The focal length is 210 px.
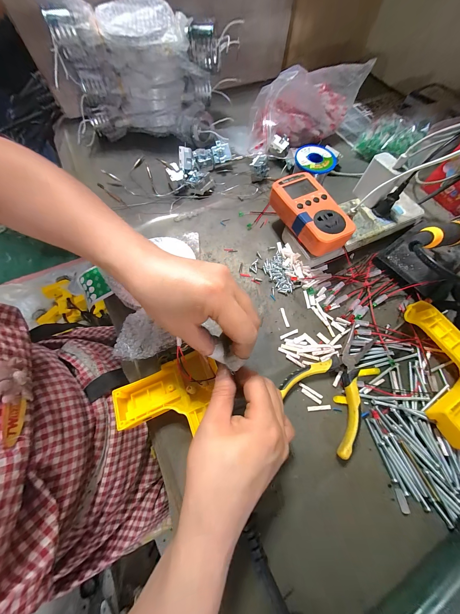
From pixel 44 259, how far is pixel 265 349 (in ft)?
5.075

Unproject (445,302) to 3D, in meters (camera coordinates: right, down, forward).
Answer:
(0.312, -0.006, 0.299)

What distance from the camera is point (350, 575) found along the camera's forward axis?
0.638 feet

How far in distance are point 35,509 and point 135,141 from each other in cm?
57.3

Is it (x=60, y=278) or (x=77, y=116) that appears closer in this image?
(x=77, y=116)

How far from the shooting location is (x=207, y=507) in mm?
126

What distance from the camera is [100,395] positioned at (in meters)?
0.279

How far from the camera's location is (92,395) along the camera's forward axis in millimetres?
275

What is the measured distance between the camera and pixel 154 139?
16.92 inches

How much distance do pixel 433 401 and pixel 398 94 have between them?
0.705 metres

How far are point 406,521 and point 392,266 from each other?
0.304 m

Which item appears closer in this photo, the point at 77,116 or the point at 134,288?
the point at 134,288

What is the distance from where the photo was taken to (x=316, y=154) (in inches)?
13.37

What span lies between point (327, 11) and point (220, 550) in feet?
3.077

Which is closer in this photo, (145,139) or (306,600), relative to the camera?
(306,600)

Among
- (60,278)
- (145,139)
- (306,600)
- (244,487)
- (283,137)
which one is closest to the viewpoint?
(244,487)

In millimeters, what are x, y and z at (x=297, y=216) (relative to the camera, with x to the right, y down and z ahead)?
(91, -123, 280)

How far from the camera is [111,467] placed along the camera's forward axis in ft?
0.849

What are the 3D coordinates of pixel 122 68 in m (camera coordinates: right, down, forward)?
(-0.185, -0.411, 0.355)

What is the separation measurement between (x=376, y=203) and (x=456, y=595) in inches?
16.91

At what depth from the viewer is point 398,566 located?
0.641 ft

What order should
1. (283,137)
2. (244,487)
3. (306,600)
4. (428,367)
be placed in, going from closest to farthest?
(244,487), (306,600), (428,367), (283,137)

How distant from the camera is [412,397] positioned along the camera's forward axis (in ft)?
0.820
